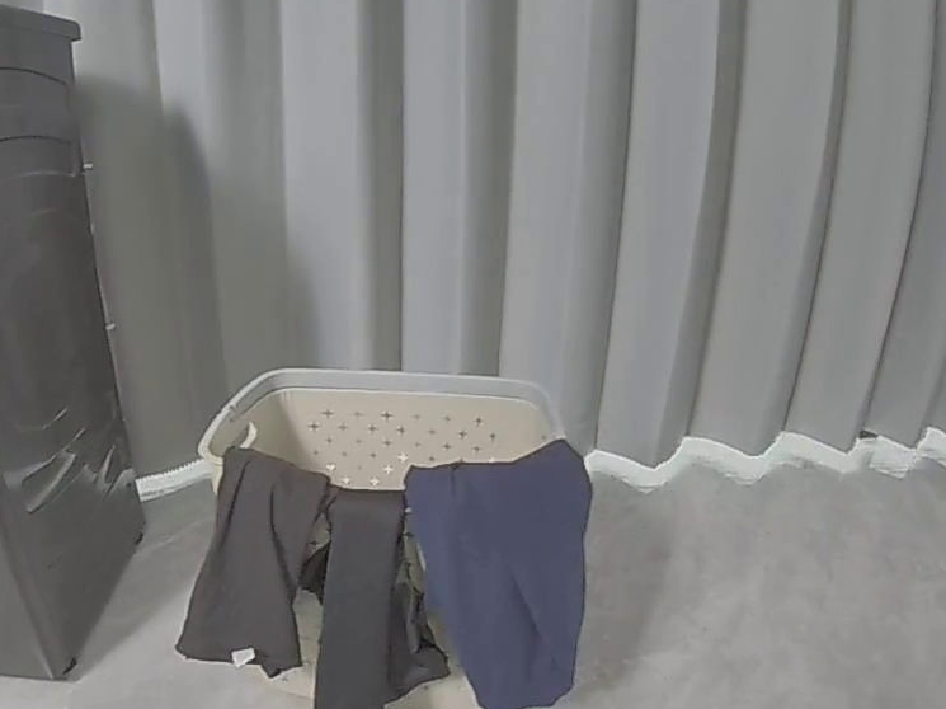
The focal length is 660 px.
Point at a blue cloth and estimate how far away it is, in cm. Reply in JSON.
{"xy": [502, 533], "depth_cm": 58.6}
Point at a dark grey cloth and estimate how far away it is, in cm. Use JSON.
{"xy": [273, 505], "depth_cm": 61.8}
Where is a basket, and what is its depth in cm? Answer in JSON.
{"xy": [357, 431], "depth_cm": 87.9}
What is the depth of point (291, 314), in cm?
121.2
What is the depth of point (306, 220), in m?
1.13
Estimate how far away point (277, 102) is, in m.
1.06
